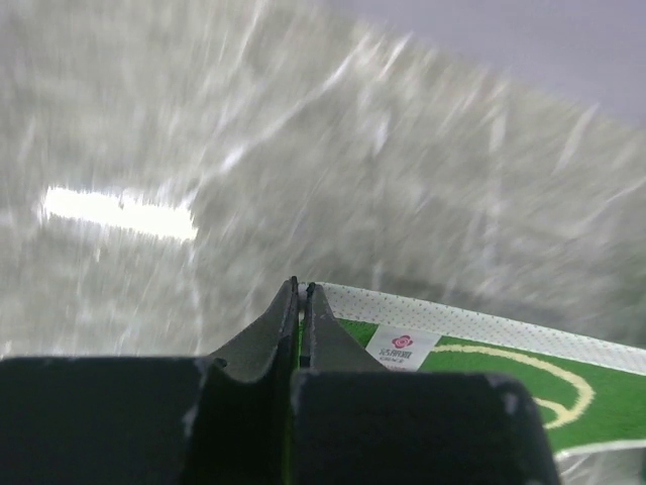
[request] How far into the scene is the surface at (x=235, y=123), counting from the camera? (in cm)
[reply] It's roughly 26.0 centimetres from the lens.
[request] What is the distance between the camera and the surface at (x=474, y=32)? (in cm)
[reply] It's roughly 27.1 centimetres from the lens.
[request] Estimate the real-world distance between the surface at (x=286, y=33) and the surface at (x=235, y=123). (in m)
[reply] Straight line: 0.071 metres.
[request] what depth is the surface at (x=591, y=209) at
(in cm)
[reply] The camera is 34.0 centimetres from the surface at (x=591, y=209).
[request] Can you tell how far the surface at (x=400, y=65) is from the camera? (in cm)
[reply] It's roughly 28.7 centimetres from the lens.
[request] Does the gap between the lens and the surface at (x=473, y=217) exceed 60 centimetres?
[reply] no
